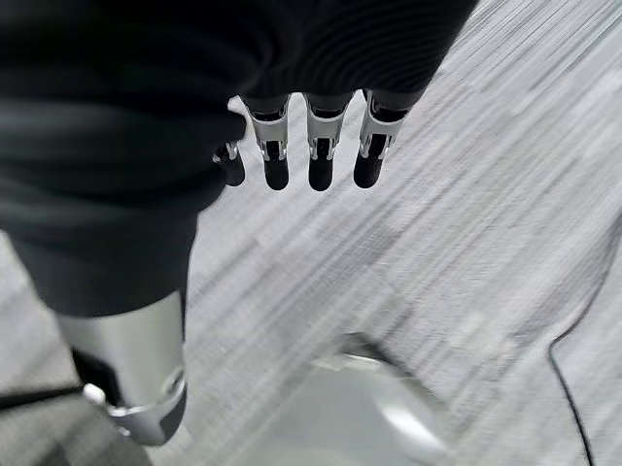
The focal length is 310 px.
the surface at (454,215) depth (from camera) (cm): 56.6
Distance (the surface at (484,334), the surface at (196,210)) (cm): 57.9
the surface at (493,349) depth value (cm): 50.1
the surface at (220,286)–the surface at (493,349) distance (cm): 49.5
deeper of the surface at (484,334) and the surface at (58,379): surface at (58,379)
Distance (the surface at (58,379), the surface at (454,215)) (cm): 84.2
